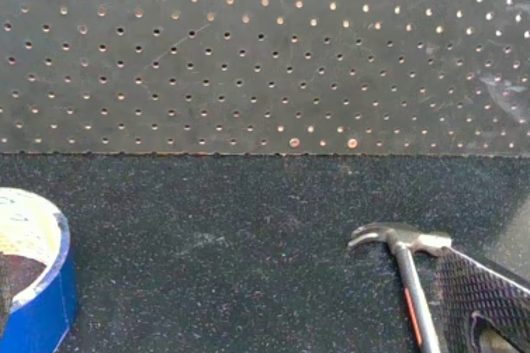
**Question:** which way to nudge the arm for the hammer, left or right
(A) left (B) right
**Answer:** (B) right

**Question:** which way to nudge the arm for the tape roll, left or right
(A) left (B) right
**Answer:** (A) left

**Question:** Give the along-axis distance from the fingertip plane to the tape roll.
(A) 0.045 m (B) 0.027 m (C) 0.075 m (D) 0.123 m
**Answer:** (D) 0.123 m

**Question:** What forward distance along the approach axis separates the fingertips from the pegboard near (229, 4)?
(A) 0.251 m (B) 0.439 m (C) 0.143 m
**Answer:** (A) 0.251 m

**Question:** How far does the TCP still need to travel forward to reach the level of the hammer?
(A) 0.159 m (B) 0.231 m (C) 0.336 m
**Answer:** (A) 0.159 m

